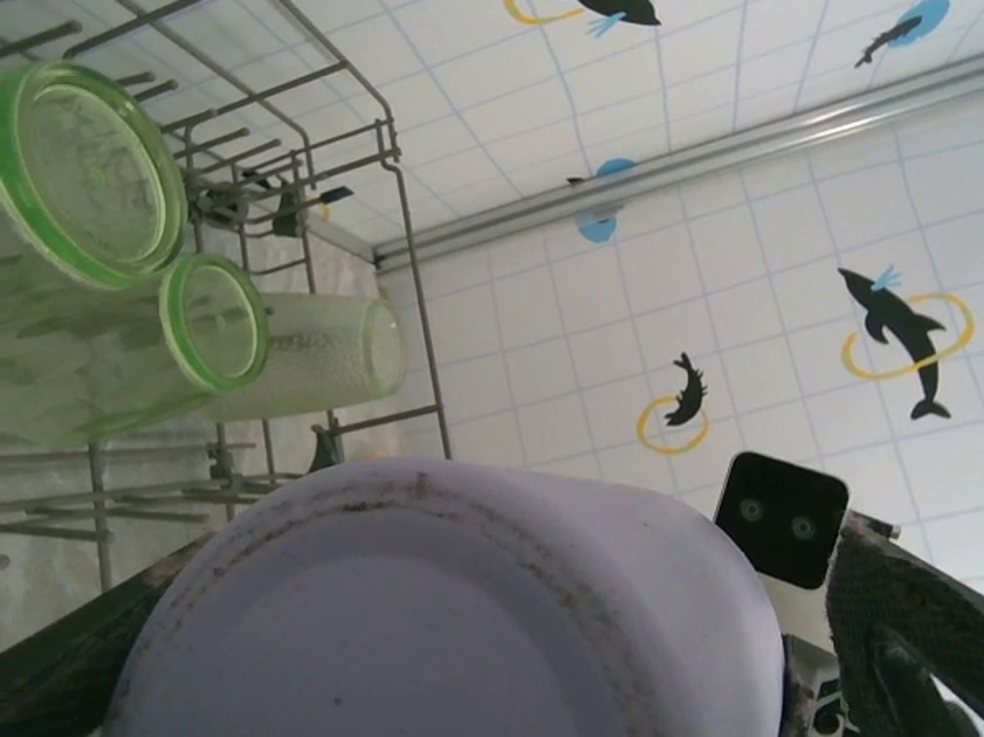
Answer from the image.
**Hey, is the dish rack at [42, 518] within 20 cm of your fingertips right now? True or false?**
False

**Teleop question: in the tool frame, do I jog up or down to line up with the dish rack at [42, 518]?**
Down

